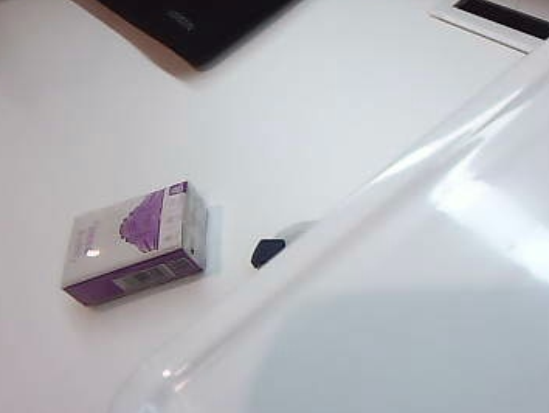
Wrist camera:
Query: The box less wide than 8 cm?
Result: yes
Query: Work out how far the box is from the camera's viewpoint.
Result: roughly 38.8 cm
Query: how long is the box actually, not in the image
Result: roughly 8.0 cm
